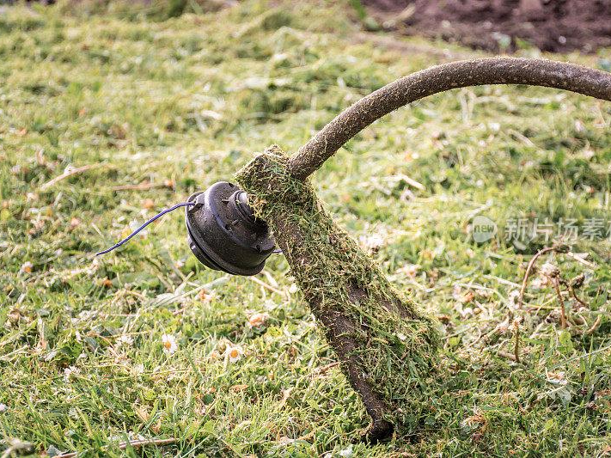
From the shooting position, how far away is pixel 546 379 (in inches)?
81.4

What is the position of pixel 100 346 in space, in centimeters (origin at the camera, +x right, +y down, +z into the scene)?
(-83, 48, 234)

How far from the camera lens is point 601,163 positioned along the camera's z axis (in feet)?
11.4

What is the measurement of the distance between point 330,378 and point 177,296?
861mm

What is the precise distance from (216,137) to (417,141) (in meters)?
1.47

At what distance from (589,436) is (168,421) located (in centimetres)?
140

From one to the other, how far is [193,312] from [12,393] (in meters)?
0.75

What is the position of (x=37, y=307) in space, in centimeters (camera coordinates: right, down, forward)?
(-115, 34, 249)

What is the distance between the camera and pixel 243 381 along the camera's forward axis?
2147 millimetres

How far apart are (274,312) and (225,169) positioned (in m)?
1.40

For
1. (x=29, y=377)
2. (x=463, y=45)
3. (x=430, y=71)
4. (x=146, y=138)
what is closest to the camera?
(x=430, y=71)

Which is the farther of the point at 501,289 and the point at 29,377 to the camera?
the point at 501,289

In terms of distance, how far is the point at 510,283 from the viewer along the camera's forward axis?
2623 millimetres

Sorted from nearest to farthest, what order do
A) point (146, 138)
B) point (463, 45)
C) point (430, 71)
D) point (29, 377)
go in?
point (430, 71), point (29, 377), point (146, 138), point (463, 45)

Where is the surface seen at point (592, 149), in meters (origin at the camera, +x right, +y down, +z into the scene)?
(1.86, -0.52, 3.68)

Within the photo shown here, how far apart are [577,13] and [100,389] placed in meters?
5.83

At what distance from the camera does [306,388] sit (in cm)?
215

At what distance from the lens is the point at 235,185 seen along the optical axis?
83.8 inches

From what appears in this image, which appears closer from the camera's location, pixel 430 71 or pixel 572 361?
pixel 430 71

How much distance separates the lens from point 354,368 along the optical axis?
1887mm

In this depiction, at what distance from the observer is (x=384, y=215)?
3244mm

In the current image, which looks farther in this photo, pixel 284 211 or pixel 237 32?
pixel 237 32

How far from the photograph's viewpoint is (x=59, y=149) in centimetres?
374
